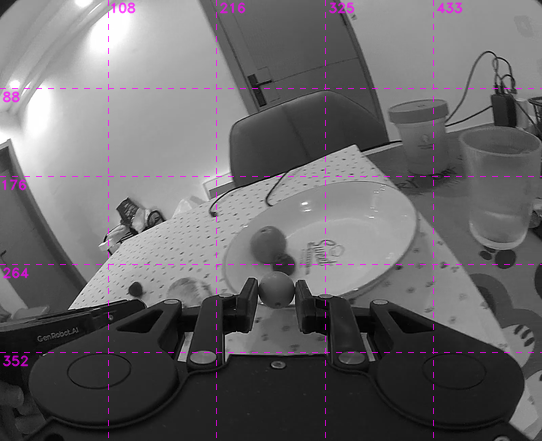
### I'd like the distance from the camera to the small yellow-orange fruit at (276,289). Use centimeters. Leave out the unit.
13.2

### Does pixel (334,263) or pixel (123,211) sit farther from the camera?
pixel (123,211)

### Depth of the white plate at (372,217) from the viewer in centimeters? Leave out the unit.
27.3

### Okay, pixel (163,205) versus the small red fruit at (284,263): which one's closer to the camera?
small red fruit at (284,263)

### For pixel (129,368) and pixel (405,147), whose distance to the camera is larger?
pixel (405,147)

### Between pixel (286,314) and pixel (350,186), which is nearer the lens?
pixel (286,314)

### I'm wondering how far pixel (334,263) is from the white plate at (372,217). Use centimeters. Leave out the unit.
7.3

